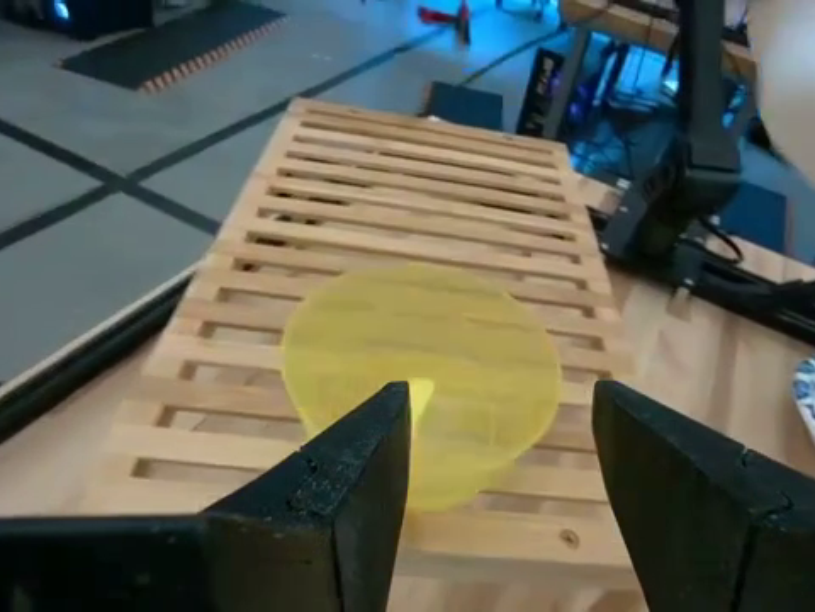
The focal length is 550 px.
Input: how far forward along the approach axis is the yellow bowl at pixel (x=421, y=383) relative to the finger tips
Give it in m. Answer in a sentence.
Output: The gripper's remaining advance to be level with the yellow bowl at pixel (x=421, y=383) is 0.113 metres.
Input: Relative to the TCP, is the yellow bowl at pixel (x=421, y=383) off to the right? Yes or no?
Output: no
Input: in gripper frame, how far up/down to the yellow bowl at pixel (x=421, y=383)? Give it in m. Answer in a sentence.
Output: The gripper's vertical error to the yellow bowl at pixel (x=421, y=383), expressed in its own frame, is 0.054 metres down.
